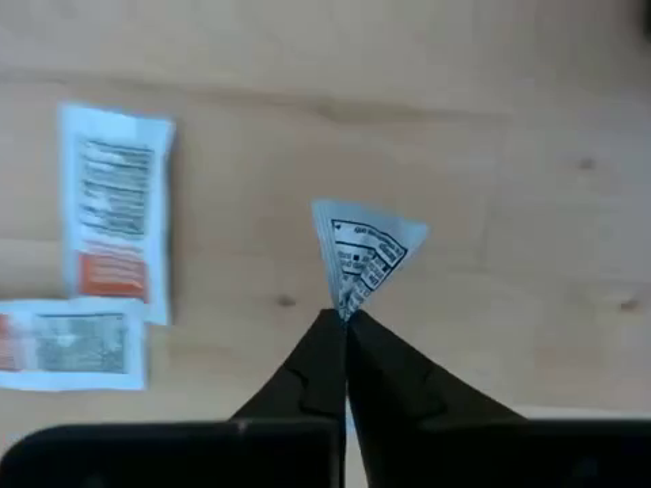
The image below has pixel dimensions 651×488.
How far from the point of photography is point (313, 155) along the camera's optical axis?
0.387 ft

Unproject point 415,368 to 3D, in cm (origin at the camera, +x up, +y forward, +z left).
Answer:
(-2.1, 7.4, -1.5)

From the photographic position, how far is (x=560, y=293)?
13.9 centimetres

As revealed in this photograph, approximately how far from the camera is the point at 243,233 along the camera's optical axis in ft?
0.401

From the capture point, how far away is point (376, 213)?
12.2 centimetres

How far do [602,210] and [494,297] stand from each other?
0.039 metres

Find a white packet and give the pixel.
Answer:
(364, 254)

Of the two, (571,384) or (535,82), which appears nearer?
(535,82)

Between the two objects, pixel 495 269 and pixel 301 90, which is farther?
pixel 495 269

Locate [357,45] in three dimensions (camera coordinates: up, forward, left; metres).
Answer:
(0.050, 0.111, -0.008)

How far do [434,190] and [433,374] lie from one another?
0.216 feet

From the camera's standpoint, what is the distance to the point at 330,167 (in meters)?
0.120

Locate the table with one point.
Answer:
(513, 161)

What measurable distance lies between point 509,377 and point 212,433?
135 millimetres

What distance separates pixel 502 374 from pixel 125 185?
5.09 inches

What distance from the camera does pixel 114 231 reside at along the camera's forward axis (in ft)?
0.384

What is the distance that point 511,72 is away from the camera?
0.118 meters

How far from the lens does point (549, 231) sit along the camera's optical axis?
0.132 m
